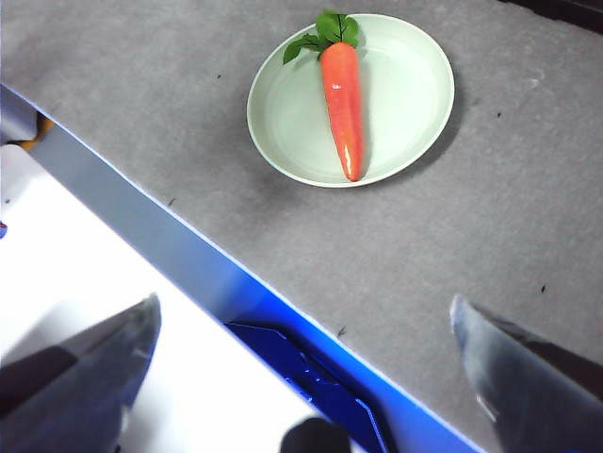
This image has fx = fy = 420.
**Question:** If an object sitting exactly at the photo's centre swapped places with the plate at (x=407, y=82), which way would the plate at (x=407, y=82) move, left or right?
**Answer:** left

**Question:** With columns numbered from the left edge, is the column shift that would bring the plate at (x=407, y=82) to the centre negative or positive?
**Answer:** negative

